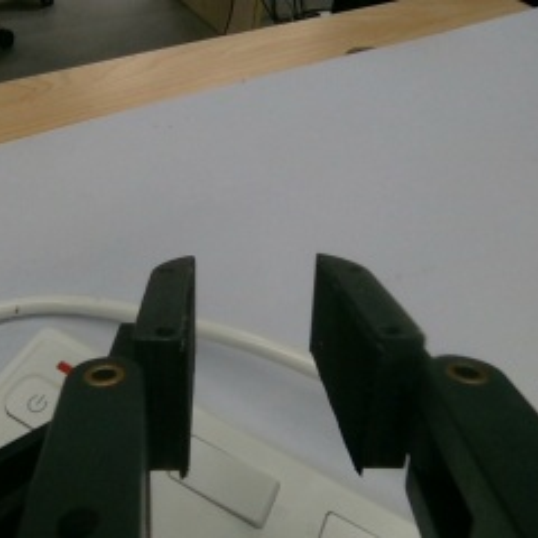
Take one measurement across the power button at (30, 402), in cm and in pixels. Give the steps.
Physical size ~ 1.3 cm
Opposite edges: (21, 422), (42, 380)
Size in the image = sqrt((42 - 21)**2 + (422 - 380)**2) = 47 px
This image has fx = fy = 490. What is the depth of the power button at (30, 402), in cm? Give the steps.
Depth = focal length * physical size / size in the image = 490 * 1.3 / 47 = 13.6 cm
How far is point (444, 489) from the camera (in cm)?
6.6
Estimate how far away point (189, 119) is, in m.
0.29
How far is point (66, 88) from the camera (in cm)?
33.7
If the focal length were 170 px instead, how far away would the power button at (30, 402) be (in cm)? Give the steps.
Depth = focal length * physical size / size in the image = 170 * 1.3 / 47 = 4.7 cm
